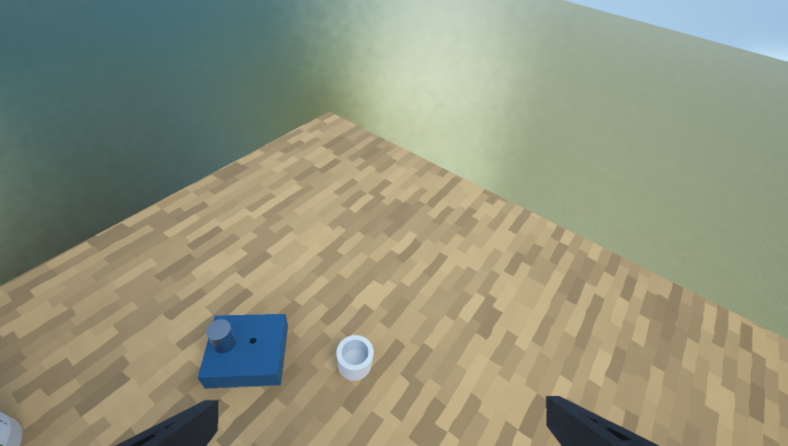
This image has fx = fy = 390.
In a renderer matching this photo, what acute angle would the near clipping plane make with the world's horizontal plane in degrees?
around 44 deg
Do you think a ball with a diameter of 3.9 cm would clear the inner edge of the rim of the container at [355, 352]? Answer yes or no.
no
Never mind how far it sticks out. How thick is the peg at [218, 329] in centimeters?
around 2.0 cm
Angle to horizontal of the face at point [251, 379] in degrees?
around 89 deg
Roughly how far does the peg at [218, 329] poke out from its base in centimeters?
around 2.5 cm
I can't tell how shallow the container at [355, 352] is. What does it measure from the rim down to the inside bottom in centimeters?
around 1.9 cm
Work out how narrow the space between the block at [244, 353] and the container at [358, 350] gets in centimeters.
around 5.1 cm
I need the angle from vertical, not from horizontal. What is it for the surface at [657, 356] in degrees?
around 90 deg
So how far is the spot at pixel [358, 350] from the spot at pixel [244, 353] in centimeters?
around 10.5 cm
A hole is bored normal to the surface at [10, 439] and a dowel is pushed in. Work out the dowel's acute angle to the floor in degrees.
around 1 deg
